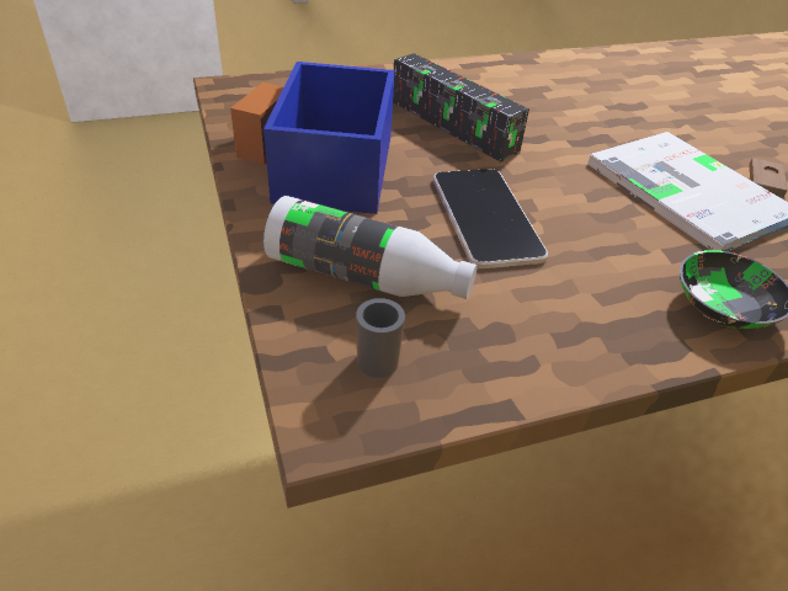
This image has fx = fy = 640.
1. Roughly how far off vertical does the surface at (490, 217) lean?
90°
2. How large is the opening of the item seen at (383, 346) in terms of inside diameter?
0.026 m
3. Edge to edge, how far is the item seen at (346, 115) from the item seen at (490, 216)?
0.054 m
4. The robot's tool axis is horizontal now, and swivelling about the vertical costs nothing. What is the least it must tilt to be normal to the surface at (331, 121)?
0°
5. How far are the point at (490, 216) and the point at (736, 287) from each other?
0.236 m
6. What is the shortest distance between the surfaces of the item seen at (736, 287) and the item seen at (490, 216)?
0.115 m
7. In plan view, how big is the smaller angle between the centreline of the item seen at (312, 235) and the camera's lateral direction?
21°
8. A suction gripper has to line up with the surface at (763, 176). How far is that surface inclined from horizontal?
4°
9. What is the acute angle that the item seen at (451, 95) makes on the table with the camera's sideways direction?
48°
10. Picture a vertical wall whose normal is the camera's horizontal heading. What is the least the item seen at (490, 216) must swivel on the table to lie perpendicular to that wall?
15°
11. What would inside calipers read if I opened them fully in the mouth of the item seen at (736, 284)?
0.090 m
